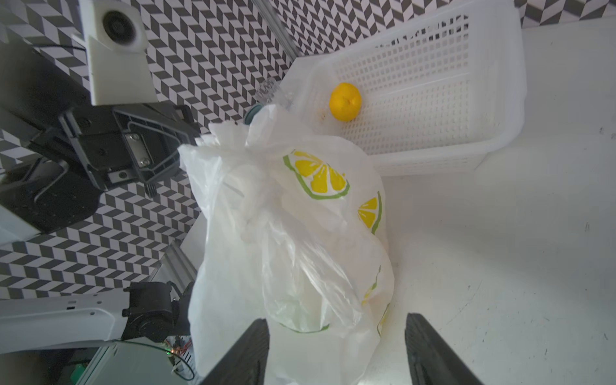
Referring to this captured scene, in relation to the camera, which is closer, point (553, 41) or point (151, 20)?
point (553, 41)

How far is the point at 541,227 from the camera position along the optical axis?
251 mm

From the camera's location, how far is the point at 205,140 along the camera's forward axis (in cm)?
15.7

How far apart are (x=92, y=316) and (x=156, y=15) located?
0.601 metres

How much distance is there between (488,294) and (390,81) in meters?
0.397

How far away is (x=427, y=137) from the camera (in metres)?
0.386

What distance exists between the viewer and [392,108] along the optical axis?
46.0cm

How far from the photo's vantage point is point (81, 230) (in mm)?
556

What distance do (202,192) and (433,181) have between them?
34.0 centimetres

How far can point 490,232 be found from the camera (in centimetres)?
27.7

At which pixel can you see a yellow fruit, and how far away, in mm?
(345, 101), 470 mm

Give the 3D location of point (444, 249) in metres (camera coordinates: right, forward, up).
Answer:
(0.193, 0.297, -0.076)

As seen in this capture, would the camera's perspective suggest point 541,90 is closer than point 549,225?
No

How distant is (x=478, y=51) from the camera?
0.358m

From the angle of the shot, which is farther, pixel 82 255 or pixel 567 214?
pixel 82 255

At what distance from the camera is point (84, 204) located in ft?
0.817

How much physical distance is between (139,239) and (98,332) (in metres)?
0.333

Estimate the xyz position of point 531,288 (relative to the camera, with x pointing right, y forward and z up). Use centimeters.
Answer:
(25.6, 23.2, -10.3)

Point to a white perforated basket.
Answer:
(433,81)
